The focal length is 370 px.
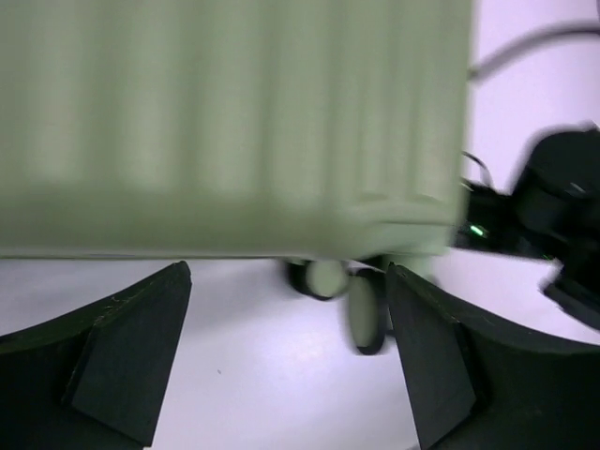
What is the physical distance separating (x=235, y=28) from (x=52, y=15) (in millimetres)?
65

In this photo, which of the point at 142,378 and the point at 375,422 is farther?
the point at 375,422

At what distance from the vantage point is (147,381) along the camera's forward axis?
0.363ft

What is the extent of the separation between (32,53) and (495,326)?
0.17 meters

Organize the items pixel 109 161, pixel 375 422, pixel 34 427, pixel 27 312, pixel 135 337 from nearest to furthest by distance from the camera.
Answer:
pixel 34 427 → pixel 135 337 → pixel 109 161 → pixel 27 312 → pixel 375 422

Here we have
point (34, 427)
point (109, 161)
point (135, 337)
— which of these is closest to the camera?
point (34, 427)

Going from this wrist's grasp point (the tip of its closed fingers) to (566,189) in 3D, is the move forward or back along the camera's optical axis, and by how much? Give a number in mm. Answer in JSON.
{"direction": "forward", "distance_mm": 73}

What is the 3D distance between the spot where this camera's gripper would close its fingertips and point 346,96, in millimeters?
87

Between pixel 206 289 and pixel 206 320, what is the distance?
0.03 m

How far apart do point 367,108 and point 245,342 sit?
0.30 m

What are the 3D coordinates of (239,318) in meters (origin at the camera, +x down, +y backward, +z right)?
(0.097, -0.399, -0.069)

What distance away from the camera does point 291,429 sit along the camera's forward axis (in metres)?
0.42

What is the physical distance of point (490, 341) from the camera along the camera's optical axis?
0.230 ft

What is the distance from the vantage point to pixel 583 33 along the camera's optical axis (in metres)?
0.59

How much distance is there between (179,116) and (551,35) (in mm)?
651

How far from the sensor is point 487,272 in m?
0.52

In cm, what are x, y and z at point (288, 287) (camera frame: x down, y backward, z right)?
(6.6, -41.9, -1.7)

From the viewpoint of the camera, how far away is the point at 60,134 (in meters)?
0.13

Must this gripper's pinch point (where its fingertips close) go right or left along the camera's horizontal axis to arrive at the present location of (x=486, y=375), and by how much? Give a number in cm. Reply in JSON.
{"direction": "right", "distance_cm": 4.2}

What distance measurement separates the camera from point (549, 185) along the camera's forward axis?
0.747 feet

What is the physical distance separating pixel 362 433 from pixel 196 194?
41.7 cm

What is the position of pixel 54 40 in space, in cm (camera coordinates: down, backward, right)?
(-6.8, -13.1, -8.9)

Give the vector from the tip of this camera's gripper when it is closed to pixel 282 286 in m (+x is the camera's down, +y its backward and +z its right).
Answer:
(0.047, -0.267, -0.016)

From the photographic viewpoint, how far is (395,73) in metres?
0.18

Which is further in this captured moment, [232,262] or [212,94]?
[232,262]

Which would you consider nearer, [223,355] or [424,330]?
[424,330]

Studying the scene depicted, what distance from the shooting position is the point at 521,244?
0.29 m
